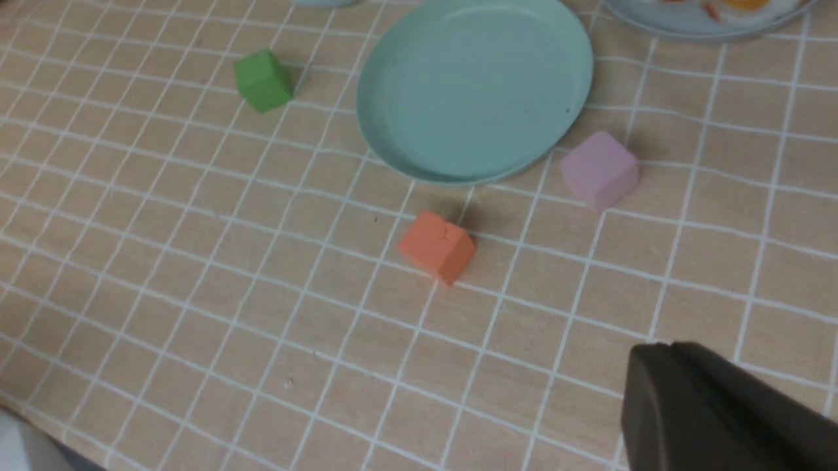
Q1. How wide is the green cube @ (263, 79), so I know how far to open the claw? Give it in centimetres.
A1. 4.6 cm

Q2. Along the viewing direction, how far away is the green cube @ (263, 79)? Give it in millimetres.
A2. 502 mm from the camera.

